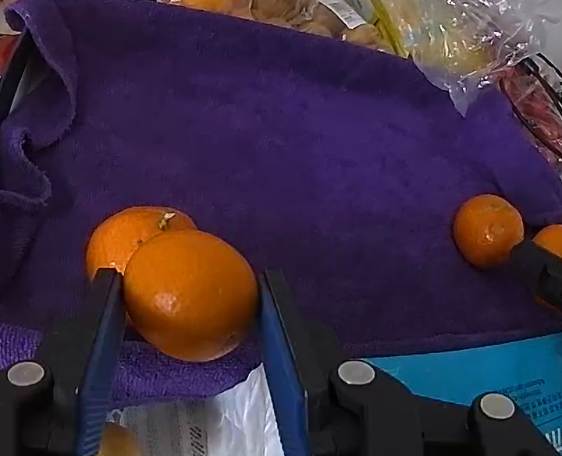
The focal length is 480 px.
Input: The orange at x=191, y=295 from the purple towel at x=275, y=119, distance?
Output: Roughly 18.6 centimetres in a straight line.
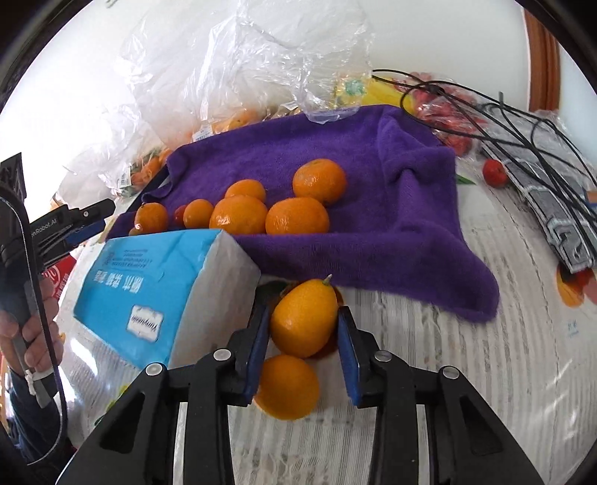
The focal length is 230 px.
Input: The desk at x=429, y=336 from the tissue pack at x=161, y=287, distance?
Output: Roughly 14.4 centimetres in a straight line.
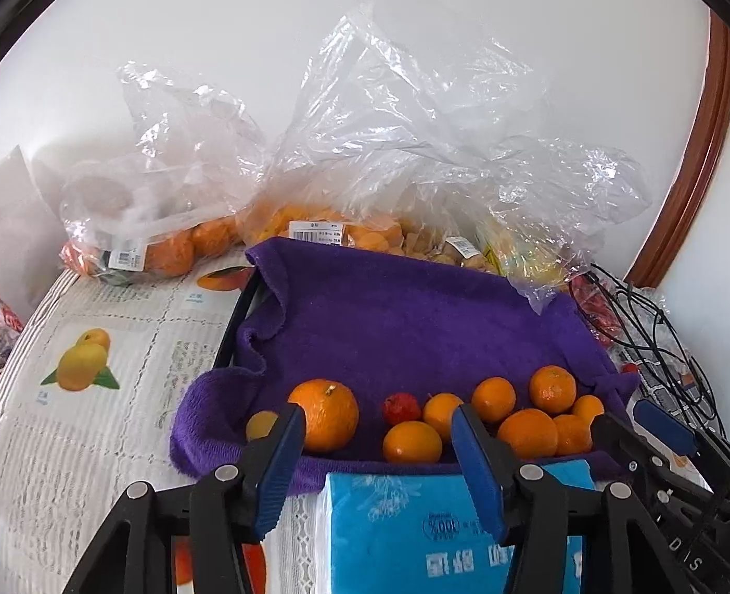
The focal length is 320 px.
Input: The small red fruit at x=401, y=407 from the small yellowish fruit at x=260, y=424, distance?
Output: Roughly 8.7 centimetres in a straight line.
